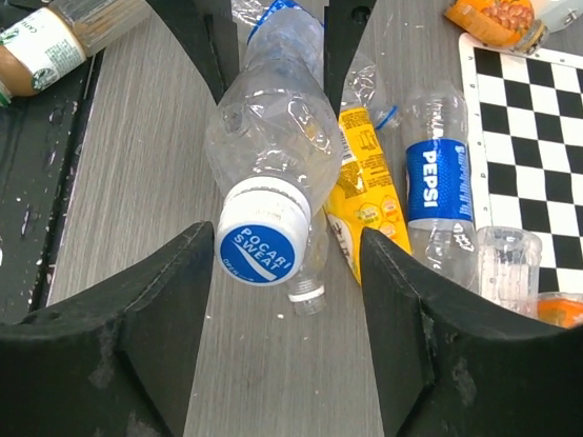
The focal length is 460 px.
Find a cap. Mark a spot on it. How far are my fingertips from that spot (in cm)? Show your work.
Where the fingertips would meet: pixel (283, 237), depth ~ 14.9 cm
Cap: pixel (266, 211), depth ~ 14.3 cm
Forward = object depth - fingertip depth = 14.3 - 14.9 = -0.6 cm
Right of the fingertips ~ -0.5 cm
Down from the fingertips ~ -0.9 cm
Distance = sqrt(forward**2 + right**2 + down**2) = sqrt((-0.6)**2 + (-0.5)**2 + (-0.9)**2) = 1.2 cm
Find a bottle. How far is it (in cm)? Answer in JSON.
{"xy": [46, 44], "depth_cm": 36.9}
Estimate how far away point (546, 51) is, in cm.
56.9
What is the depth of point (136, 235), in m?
0.389
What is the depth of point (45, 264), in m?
0.369
